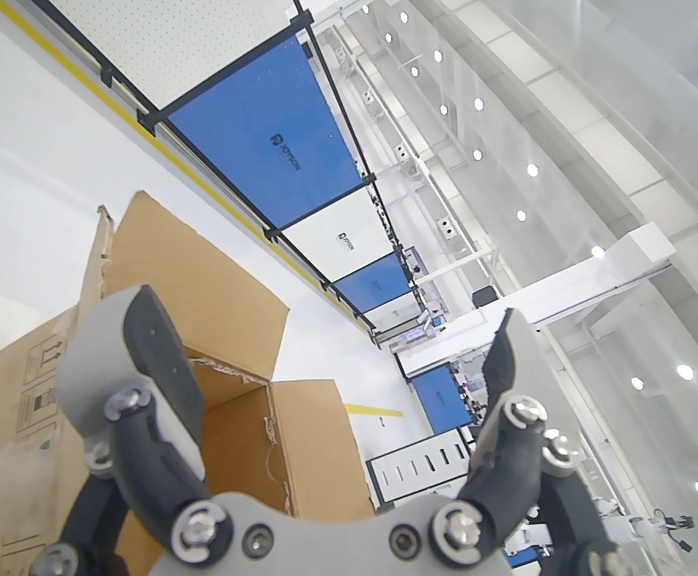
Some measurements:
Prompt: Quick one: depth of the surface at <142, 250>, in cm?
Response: About 32.3cm from the camera.

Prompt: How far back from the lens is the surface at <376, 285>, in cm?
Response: It's 505.7cm away.

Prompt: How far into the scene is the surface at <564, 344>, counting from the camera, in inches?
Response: Looks like 290.6in.

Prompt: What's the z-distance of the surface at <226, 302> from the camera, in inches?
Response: About 16.9in.

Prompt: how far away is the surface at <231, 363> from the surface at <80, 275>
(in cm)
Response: Somewhere around 107.7cm.

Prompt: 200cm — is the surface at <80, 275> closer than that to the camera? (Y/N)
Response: Y

